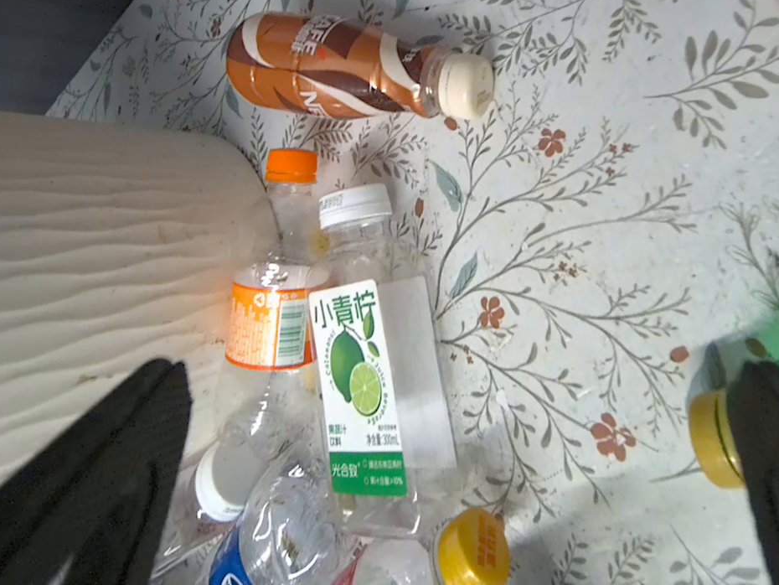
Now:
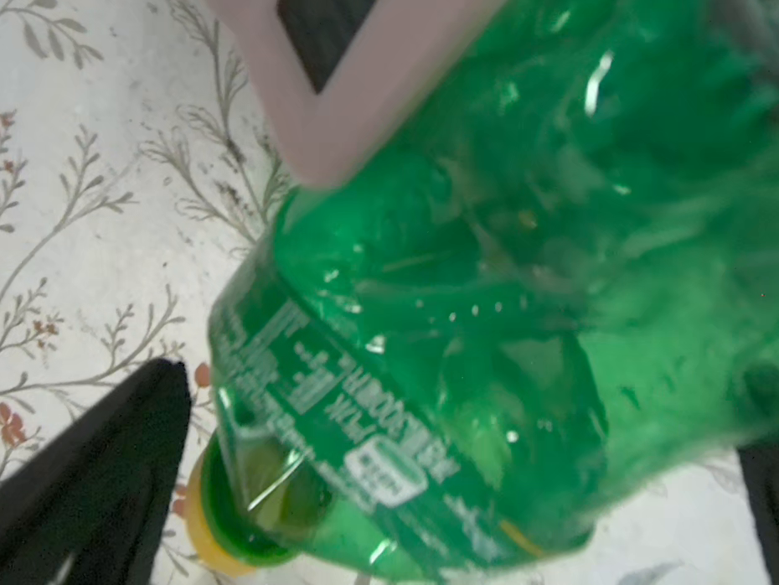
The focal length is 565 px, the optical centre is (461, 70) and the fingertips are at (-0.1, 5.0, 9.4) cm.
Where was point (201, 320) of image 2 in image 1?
[704, 321]
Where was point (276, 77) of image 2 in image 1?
out of view
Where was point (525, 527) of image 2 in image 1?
out of view
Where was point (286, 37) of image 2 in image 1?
out of view
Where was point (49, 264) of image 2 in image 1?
[599, 235]
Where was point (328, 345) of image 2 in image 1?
out of view
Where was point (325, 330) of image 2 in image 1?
out of view
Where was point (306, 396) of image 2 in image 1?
out of view
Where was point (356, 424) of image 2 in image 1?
out of view
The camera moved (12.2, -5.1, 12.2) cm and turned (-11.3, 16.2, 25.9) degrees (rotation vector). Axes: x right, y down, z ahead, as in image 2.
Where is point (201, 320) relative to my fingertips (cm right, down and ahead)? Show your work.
Match in image 1: (704, 321)
Lens distortion: small
With the camera's turn undone = (704, 321) rotated by (11.3, -16.2, -25.9) degrees = (578, 105)
Shift in x = 578 − 201 = 377 px
Pixels from centre = 578 − 461 = 117 px
Depth = (focal length × move right − pixels from centre × move ahead) / shift = (565 × 12.2 − 117 × 12.2) / 377 = (6893 − 1427.4) / 377 = 5465.6 / 377 = 14.5 cm
Right of the camera ≈ -6.7 cm
Down from the camera ≈ 6.0 cm
From the fingertips = (right, down, depth) − fingertips = (-6.7, 6.0, 14.5) − (-0.1, 5.0, 9.4) = (-6.6, 1.0, 5.1) cm
Between the fingers? no
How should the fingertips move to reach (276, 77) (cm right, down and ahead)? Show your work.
Match in image 1: out of view, so can't triangulate
Depth by eye ≈ 8.1 cm
Right of the camera = (x − centre x) × depth / focal length = (276 − 461) × 8.1 / 565 = -2.7 cm
Down from the camera = (y − centre y) × depth / focal length = (77 − 70) × 8.1 / 565 = 0.1 cm
From the fingertips = (right, down, depth) − fingertips = (-2.7, 0.1, 8.1) − (-0.1, 5.0, 9.4) = (-2.6, -4.9, -1.3) cm
Between the fingers? no
